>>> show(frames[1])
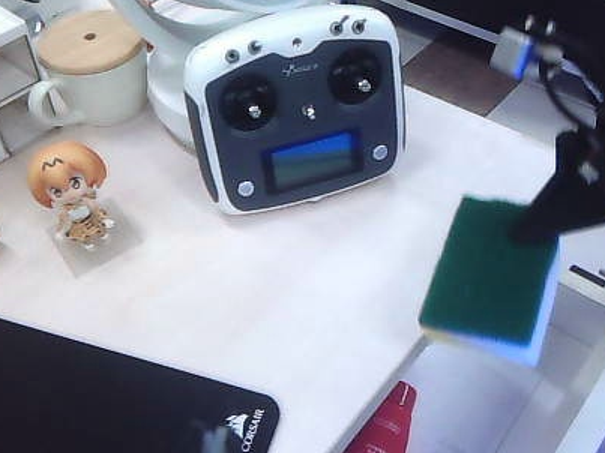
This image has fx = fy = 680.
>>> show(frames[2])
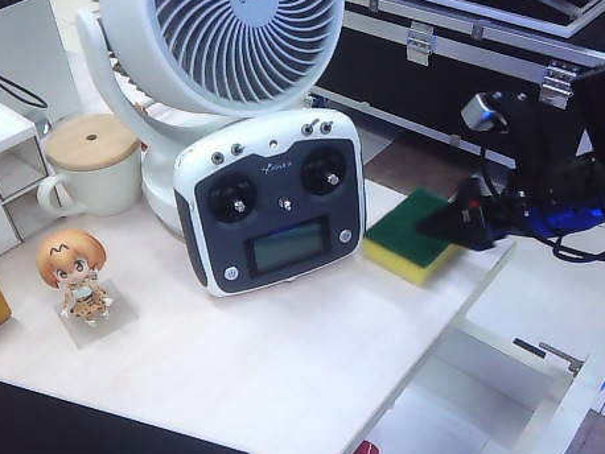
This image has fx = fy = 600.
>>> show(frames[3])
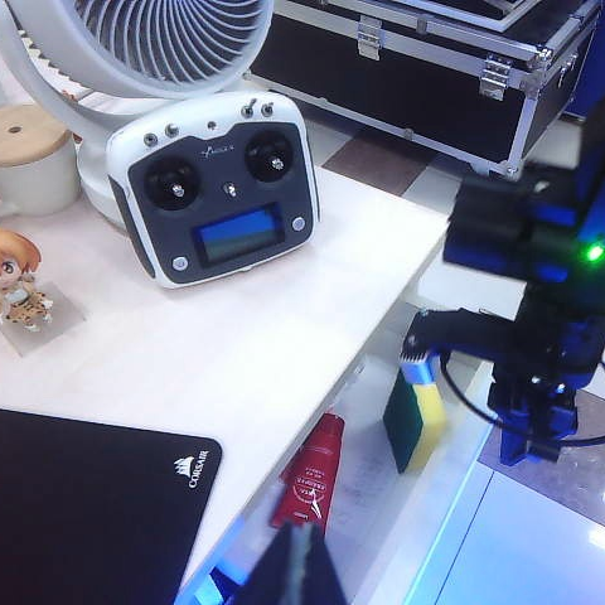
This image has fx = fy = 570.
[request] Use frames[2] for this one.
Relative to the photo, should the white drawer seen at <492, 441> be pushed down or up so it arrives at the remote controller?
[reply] Up.
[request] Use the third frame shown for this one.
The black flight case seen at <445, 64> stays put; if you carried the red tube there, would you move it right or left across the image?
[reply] Right.
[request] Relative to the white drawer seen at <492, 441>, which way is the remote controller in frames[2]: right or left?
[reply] Left.
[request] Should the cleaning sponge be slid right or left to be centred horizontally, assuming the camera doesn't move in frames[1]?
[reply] Left.
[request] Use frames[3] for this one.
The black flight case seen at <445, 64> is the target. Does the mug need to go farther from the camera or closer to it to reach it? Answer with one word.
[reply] Farther.
